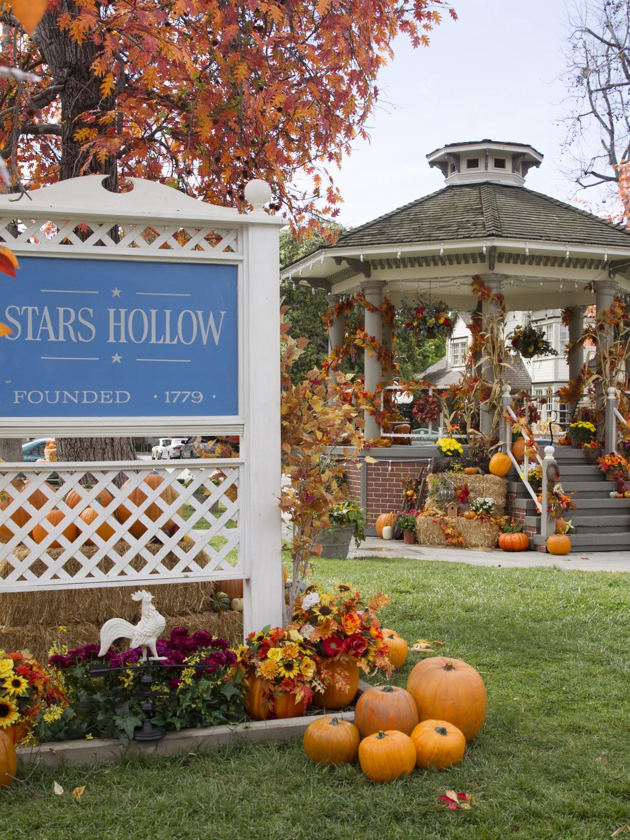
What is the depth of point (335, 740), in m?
4.062
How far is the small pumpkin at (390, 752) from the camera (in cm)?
390.6
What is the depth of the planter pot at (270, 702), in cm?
445.7
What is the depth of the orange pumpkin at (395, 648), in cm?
556.2
